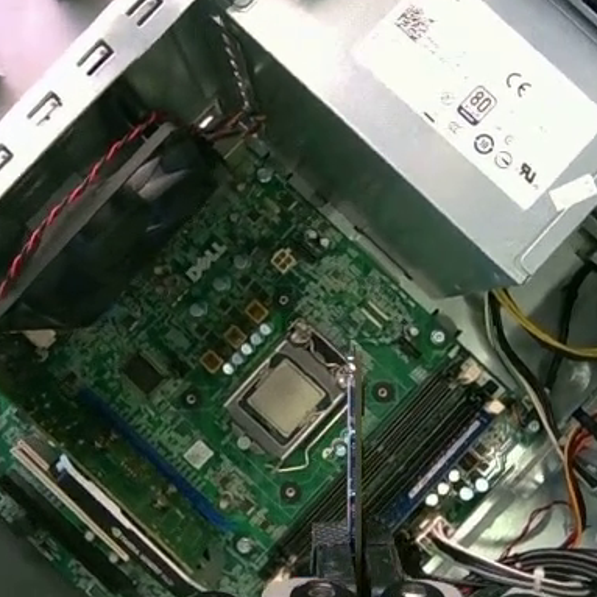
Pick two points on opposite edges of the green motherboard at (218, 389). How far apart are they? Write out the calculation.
Physical size: about 24.2 cm
Edge pixels: (27, 530), (383, 269)
Size in the image = sqrt((383 - 27)^2 + (530 - 269)^2) = 441 px
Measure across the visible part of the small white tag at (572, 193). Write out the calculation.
Physical size: about 1.5 cm
Edge pixels: (554, 202), (595, 182)
Size in the image = sqrt((595 - 554)^2 + (202 - 182)^2) = 46 px
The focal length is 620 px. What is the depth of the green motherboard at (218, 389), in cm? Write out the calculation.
Depth = focal length * physical size / size in the image = 620 * 24.2 / 441 = 34.0 cm
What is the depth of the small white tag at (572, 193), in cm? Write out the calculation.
Depth = focal length * physical size / size in the image = 620 * 1.5 / 46 = 20.2 cm
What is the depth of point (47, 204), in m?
0.202
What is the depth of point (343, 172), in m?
0.262
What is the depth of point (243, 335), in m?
0.335
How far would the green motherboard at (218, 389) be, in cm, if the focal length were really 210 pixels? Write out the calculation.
Depth = focal length * physical size / size in the image = 210 * 24.2 / 441 = 11.5 cm
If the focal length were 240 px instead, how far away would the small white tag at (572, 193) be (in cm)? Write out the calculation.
Depth = focal length * physical size / size in the image = 240 * 1.5 / 46 = 7.8 cm
